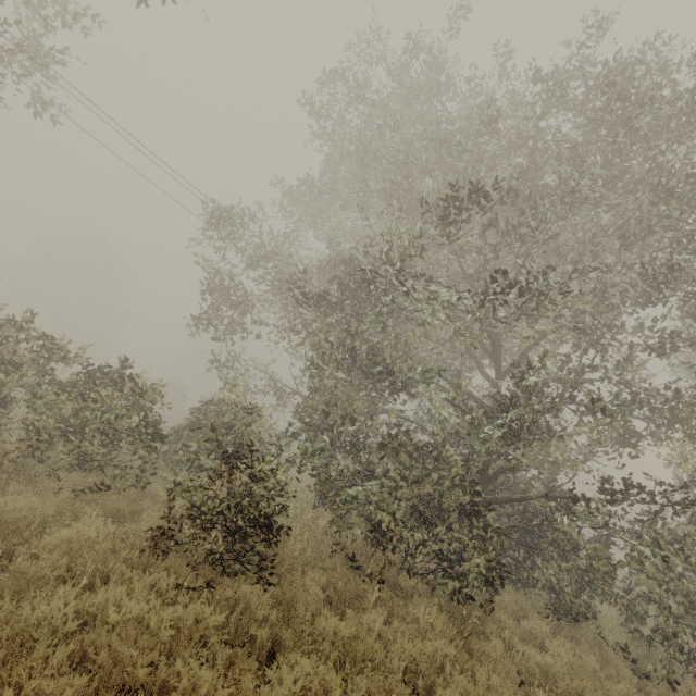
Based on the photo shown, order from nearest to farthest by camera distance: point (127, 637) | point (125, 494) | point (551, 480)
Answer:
point (127, 637) → point (125, 494) → point (551, 480)

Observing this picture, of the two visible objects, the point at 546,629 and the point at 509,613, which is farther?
the point at 509,613

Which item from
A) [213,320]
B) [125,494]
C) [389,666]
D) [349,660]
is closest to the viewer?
[349,660]

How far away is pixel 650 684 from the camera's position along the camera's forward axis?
20.6ft

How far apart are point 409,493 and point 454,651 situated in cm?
269

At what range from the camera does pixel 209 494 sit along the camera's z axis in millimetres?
5496

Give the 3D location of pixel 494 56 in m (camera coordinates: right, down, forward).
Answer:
(4.15, -8.29, 9.88)

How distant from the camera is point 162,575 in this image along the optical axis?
516cm

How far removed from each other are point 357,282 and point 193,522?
221 inches

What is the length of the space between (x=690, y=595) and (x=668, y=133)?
908cm

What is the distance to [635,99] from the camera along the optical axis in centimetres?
682

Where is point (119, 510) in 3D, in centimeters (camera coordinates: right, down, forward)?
(-461, 327, 700)

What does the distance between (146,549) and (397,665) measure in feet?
13.3

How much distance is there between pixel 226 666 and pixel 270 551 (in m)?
2.62

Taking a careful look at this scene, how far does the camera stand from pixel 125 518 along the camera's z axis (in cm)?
688

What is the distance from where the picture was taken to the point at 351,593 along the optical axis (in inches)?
244

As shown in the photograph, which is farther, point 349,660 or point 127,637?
point 349,660

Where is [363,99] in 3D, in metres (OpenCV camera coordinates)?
(0.46, -7.32, 10.26)

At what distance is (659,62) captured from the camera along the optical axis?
271 inches

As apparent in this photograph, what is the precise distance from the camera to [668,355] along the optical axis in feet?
21.8

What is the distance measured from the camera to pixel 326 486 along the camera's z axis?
25.8 feet

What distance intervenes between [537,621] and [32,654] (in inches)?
336

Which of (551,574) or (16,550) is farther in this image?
(551,574)
